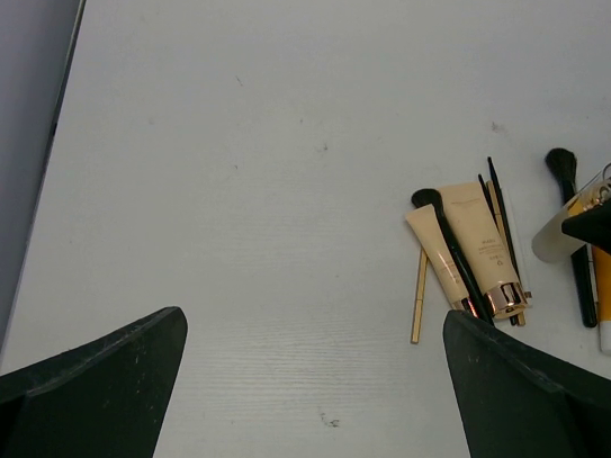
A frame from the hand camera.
[request] In gripper-forward terms, how far away is the gold stick at (423, 257) from the tips? (Unit: cm) No need to be exact.
[reply] 19 cm ahead.
[request] If I wanted my jaws lined up with the black brush at (562, 161), how far would I slide sideways? (Unit: cm) No need to be exact.
[reply] For the black brush at (562, 161): 24 cm to the right.
[request] Where does the gold stick at (423, 257) sit, left or right, with respect to the gripper?
[reply] From what I can see, right.
[request] Is the tan tube at (468, 215) at a distance of less than 60 cm from the tips of the gripper fingers?
[reply] yes
[request] How deep is the black brush at (562, 161) relative to the fingertips, in the gripper's pointing direction? (Unit: cm) No need to be exact.
[reply] 29 cm along the approach axis.
